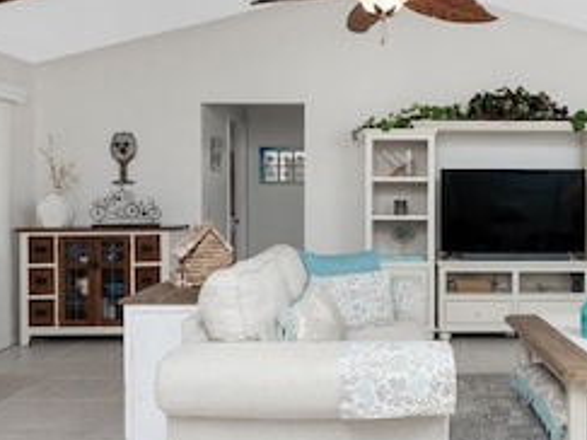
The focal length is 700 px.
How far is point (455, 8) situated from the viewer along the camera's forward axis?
337 centimetres

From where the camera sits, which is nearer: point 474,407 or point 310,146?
point 474,407

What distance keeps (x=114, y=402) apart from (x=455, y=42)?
396 cm

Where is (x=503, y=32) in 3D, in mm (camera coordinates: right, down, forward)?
(1874, -1663, 5945)

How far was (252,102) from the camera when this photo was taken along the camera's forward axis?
6413 mm

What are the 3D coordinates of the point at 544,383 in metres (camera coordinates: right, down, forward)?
(1.32, 0.85, 3.51)

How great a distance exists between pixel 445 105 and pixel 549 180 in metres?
1.14

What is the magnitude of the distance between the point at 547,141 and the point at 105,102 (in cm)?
391

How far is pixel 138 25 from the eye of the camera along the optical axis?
6.10 m

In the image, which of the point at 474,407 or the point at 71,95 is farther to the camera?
the point at 71,95

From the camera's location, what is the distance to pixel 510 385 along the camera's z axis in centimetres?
419

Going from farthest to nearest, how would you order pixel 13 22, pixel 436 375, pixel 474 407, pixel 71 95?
pixel 71 95
pixel 13 22
pixel 474 407
pixel 436 375

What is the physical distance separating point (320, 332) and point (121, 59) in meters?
4.28

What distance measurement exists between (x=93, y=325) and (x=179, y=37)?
2.56 m

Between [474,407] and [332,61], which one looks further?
[332,61]

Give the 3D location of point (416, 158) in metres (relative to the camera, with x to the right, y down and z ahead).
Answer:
(1.10, -0.54, 6.00)

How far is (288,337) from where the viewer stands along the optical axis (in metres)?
2.71

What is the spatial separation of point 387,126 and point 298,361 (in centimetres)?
370

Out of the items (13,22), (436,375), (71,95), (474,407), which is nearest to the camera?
(436,375)

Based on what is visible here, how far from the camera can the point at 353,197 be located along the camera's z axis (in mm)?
6262

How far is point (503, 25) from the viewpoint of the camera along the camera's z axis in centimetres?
595

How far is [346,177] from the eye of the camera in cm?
625

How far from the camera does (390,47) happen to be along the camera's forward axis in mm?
6136
